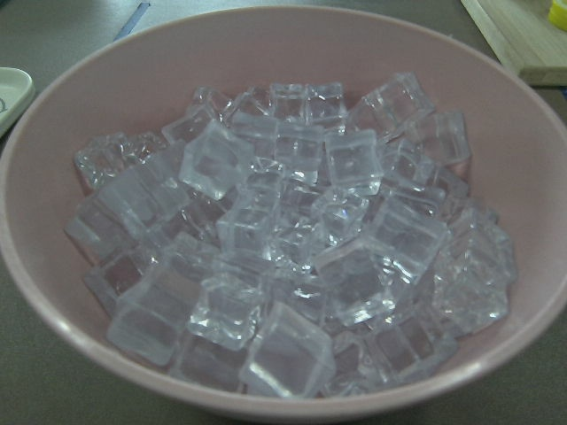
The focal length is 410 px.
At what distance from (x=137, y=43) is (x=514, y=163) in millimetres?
175

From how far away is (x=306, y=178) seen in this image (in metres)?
0.187

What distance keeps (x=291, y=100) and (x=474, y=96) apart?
88 mm

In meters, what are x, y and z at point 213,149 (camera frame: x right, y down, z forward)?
(-0.030, -0.028, 0.175)

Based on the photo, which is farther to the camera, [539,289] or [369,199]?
[369,199]

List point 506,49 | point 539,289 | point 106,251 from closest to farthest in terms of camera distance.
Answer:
point 539,289 → point 106,251 → point 506,49

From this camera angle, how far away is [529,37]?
368 mm

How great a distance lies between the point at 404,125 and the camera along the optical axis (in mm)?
208

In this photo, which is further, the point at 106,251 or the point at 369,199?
the point at 369,199

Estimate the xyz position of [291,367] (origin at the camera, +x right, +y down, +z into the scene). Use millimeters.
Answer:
(2, 42, 113)

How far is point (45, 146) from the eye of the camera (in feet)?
0.510

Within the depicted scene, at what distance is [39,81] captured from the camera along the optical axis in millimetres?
342

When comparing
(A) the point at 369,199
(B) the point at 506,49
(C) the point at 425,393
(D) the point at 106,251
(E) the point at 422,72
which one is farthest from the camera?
(B) the point at 506,49

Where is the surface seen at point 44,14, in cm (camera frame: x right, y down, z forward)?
(-24.7, -20.7, 42.2)

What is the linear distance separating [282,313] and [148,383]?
46 mm

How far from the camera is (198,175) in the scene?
175 mm

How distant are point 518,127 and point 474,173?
0.030m

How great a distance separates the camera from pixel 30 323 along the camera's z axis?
0.657 ft

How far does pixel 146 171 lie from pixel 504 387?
18.2 cm

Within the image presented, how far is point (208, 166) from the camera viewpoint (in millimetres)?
176

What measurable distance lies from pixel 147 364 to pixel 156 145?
4.08 inches

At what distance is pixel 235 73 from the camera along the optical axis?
0.220 m
